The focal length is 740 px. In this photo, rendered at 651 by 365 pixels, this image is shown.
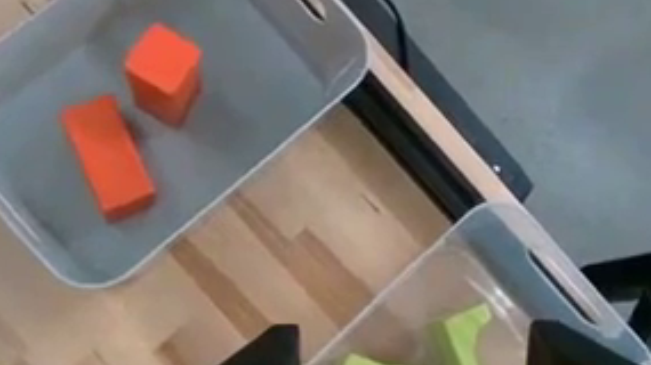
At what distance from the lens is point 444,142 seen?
46.8cm

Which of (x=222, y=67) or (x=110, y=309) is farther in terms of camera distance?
(x=222, y=67)

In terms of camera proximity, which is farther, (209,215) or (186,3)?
(186,3)

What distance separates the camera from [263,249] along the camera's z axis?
44.6 centimetres

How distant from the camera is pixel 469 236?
0.447 m

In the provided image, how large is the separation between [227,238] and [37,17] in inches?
6.22

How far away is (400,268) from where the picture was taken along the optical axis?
456mm

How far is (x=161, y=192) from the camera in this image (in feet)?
1.452

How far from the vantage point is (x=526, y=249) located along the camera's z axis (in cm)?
42.2

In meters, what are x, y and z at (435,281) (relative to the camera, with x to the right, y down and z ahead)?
(0.069, 0.062, 0.456)

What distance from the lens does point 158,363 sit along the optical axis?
0.423 m

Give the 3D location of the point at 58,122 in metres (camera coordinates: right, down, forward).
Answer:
(-0.156, -0.035, 0.444)

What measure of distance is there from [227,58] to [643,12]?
4.464 feet

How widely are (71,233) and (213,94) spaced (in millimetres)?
118

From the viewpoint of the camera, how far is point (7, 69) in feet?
1.368

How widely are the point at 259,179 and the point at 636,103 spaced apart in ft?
4.176

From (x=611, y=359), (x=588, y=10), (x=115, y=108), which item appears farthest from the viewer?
(x=588, y=10)

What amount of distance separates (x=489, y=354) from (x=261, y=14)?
255 mm

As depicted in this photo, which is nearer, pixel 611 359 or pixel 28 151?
pixel 611 359

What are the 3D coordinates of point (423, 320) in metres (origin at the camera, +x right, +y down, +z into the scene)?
(0.061, 0.085, 0.450)

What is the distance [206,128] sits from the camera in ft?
1.496

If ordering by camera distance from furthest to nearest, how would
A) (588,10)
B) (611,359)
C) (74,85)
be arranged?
(588,10), (74,85), (611,359)

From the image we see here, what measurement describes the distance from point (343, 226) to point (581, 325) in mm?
152
